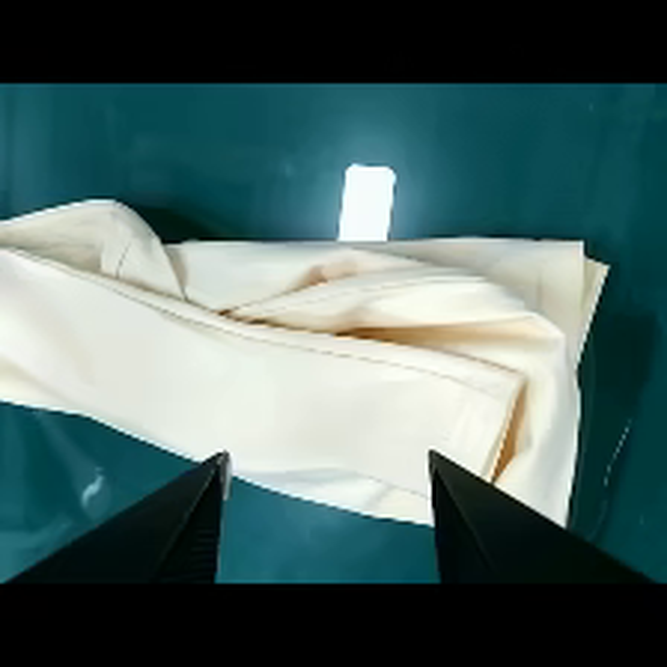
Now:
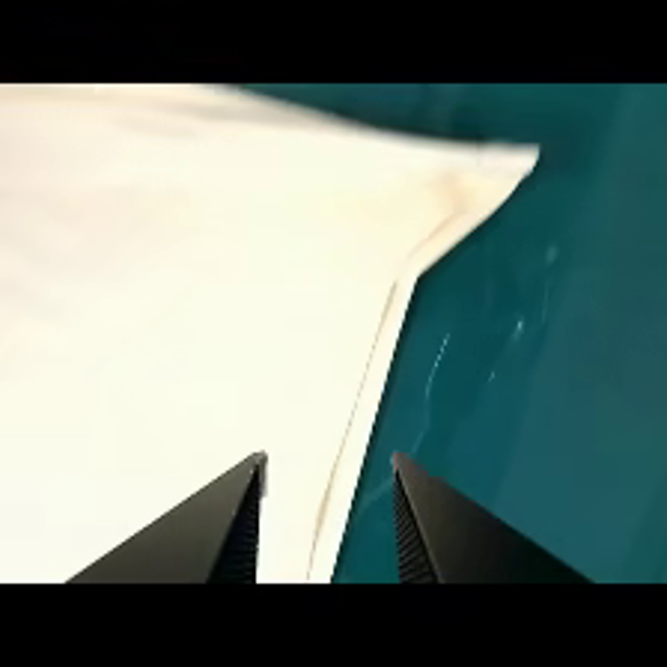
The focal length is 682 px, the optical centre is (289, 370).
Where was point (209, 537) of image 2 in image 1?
on the gripper
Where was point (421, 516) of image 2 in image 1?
on the gripper
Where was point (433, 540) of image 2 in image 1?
on the gripper
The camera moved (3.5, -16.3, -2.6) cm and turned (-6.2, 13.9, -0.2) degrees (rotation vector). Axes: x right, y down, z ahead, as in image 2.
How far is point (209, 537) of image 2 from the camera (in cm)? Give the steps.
Same point in image 1: it moves with the camera, so can't triangulate
Depth ≈ 12.0 cm
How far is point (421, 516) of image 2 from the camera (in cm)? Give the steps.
Same point in image 1: it moves with the camera, so can't triangulate
Depth ≈ 14.2 cm
